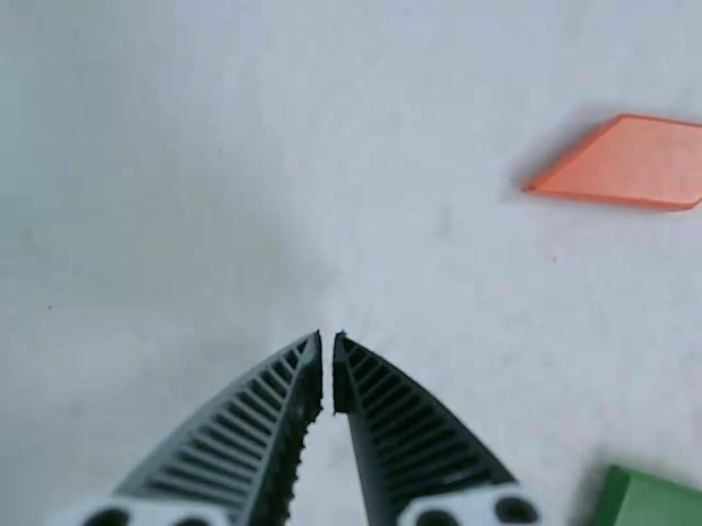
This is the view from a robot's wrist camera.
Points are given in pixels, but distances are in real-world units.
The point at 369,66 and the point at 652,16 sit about 85 mm from each other.
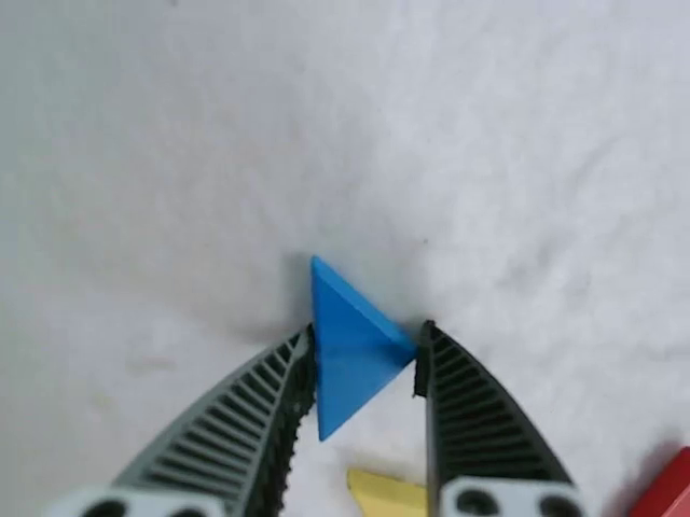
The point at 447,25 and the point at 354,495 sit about 117 mm from each other.
